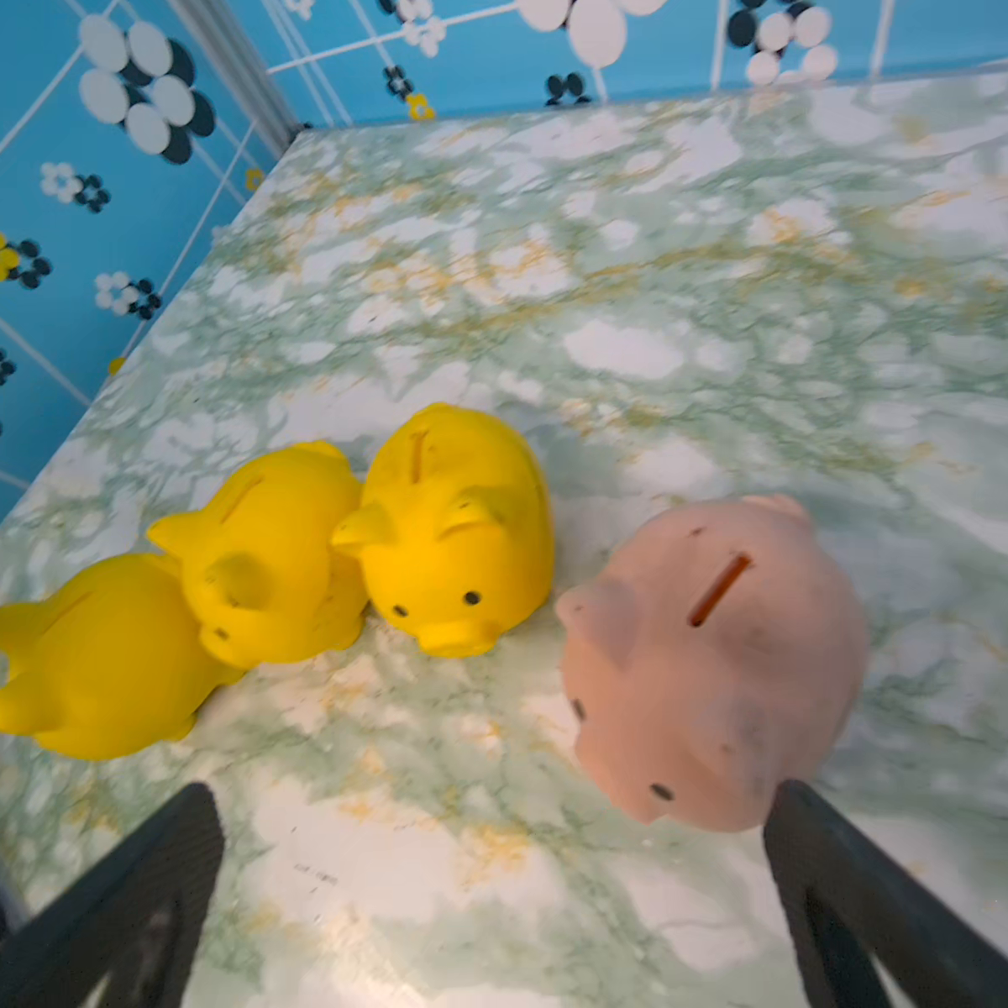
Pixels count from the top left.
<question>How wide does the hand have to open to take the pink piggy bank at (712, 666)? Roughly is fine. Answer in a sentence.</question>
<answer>The width of the pink piggy bank at (712, 666) is 11 cm.</answer>
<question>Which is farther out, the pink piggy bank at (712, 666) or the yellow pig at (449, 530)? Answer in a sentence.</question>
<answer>Between the pink piggy bank at (712, 666) and the yellow pig at (449, 530), the greater distance from the camera belongs to the yellow pig.</answer>
